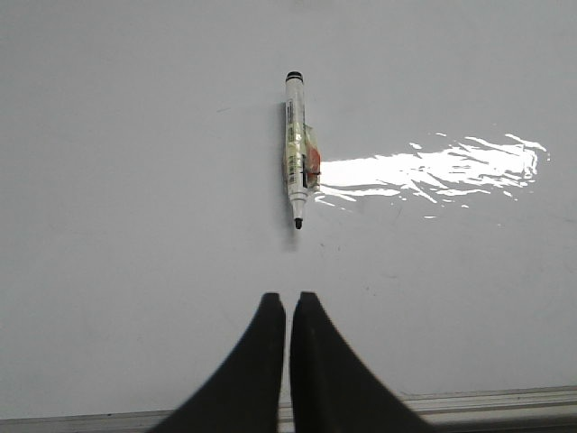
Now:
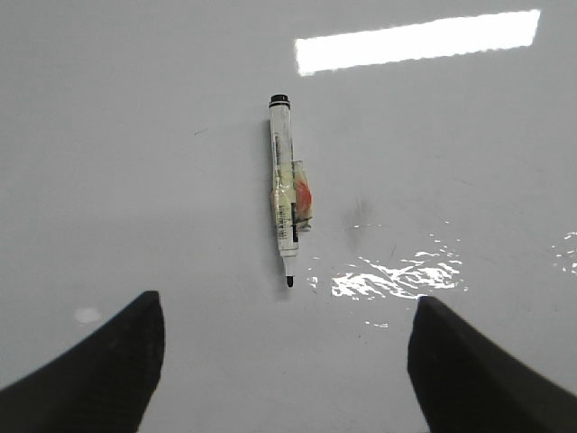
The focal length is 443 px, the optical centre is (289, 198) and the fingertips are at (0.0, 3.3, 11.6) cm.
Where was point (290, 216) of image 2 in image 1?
[301, 165]
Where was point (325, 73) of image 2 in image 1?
[336, 65]
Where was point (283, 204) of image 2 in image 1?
[294, 154]
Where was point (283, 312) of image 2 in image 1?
[291, 262]
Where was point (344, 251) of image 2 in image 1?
[354, 211]
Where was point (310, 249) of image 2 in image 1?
[320, 207]
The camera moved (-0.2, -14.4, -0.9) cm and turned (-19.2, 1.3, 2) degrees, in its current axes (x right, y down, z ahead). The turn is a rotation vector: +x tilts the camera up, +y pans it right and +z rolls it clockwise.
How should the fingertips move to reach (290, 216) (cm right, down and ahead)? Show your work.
Match in image 1: (301, 165)
Lens distortion: small
Without the rotation = (301, 165) rotated by (19.2, -1.3, -2) degrees = (287, 6)
Disparity in y = 6 - 216 = -210 px
Pixels from centre = 6 - 198 = -192 px
Depth = (focal length * move down - pixels from centre * move ahead) / disparity = (443 * (-14.4) - (-192) * (-0.9)) / (-210) = (-6379.2 - 172.8) / (-210) = -6552 / (-210) = 31.2 cm
Right of the camera = (x - centre x) * depth / focal length = (290 - 289) * 31.2 / 443 = 0.1 cm
Down from the camera = (y - centre y) * depth / focal length = (216 - 198) * 31.2 / 443 = 1.3 cm
Offset = (right, down, depth) - fingertips = (0.1, 1.3, 31.2) - (0.0, 3.3, 11.6) = (0.1, -2.0, 19.6) cm
Between the fingers? no
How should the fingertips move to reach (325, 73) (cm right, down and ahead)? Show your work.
Match in image 1: (336, 65)
Lens distortion: small
Without the rotation = (336, 65) rotated by (19.2, -1.3, -2) degrees = (325, -124)
Disparity in y = -124 - 73 = -197 px
Pixels from centre = -124 - 198 = -322 px
Depth = (focal length * move down - pixels from centre * move ahead) / disparity = (443 * (-14.4) - (-322) * (-0.9)) / (-197) = (-6379.2 - 289.8) / (-197) = -6669 / (-197) = 33.9 cm
Right of the camera = (x - centre x) * depth / focal length = (325 - 289) * 33.9 / 443 = 2.8 cm
Down from the camera = (y - centre y) * depth / focal length = (73 - 198) * 33.9 / 443 = -9.6 cm
Offset = (right, down, depth) - fingertips = (2.8, -9.6, 33.9) - (0.0, 3.3, 11.6) = (2.8, -12.9, 22.3) cm
Between the fingers? no
